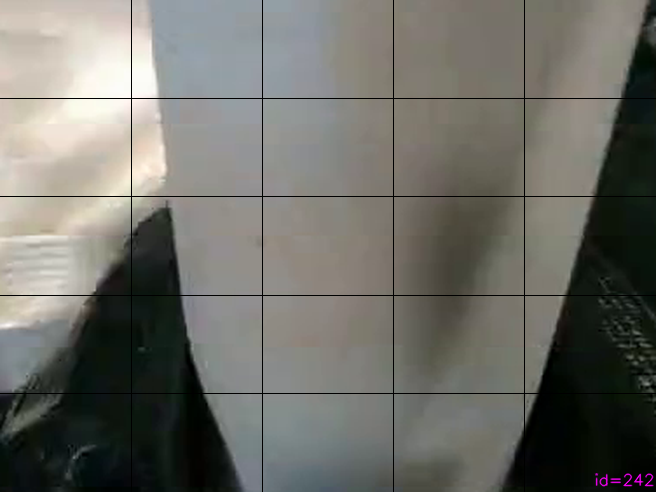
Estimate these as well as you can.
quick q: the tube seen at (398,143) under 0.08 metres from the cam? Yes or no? Yes.
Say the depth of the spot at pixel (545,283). 0.062 metres.
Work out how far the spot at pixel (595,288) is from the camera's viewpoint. 0.076 metres.
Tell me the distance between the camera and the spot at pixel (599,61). 0.051 metres.
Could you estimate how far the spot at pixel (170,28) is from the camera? 0.052 metres.
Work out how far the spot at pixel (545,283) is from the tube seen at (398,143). 0.022 metres.
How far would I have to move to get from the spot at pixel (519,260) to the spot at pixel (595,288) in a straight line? 0.021 metres.
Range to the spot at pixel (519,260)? 0.059 metres.
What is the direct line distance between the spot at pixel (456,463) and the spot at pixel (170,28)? 0.050 metres.
